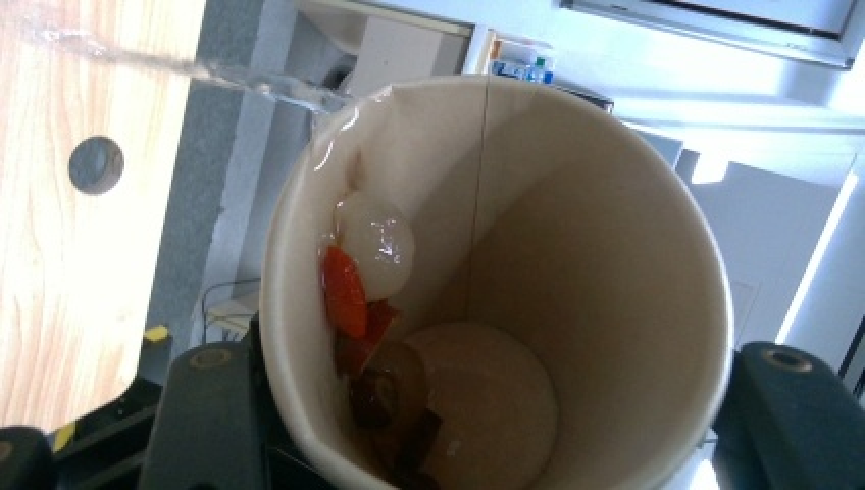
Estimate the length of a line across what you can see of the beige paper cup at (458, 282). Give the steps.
True span ≈ 7.4 cm
Opposite edges: (264, 281), (725, 285)
Apparent span = √((725 - 264)² + (285 - 281)²) = 461 px
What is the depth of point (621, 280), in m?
0.096
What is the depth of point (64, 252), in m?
0.362
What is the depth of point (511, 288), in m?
0.152
